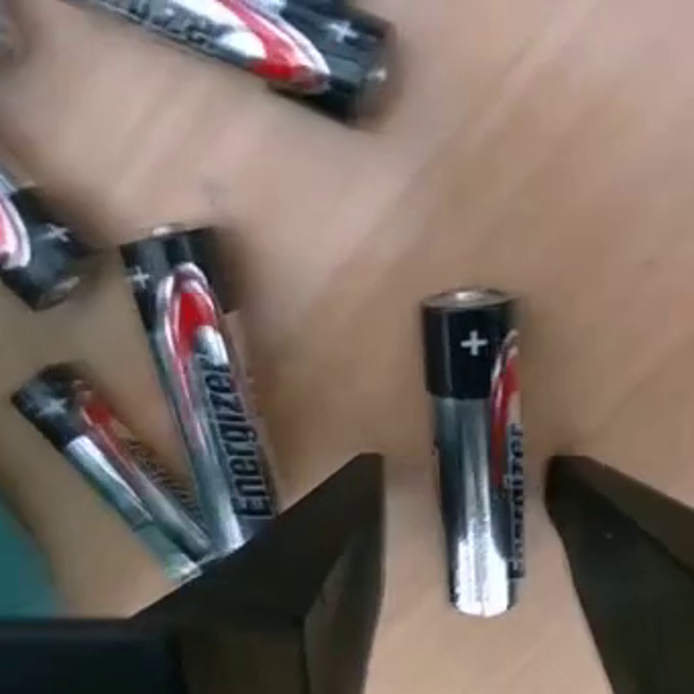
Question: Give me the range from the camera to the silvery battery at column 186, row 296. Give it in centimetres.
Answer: 9.3 centimetres

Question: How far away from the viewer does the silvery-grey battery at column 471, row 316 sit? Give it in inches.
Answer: 3.5 inches

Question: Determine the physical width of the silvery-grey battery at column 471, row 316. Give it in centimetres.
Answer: 1.3 centimetres

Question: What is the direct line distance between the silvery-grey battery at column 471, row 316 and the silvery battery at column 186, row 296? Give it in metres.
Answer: 0.040 metres

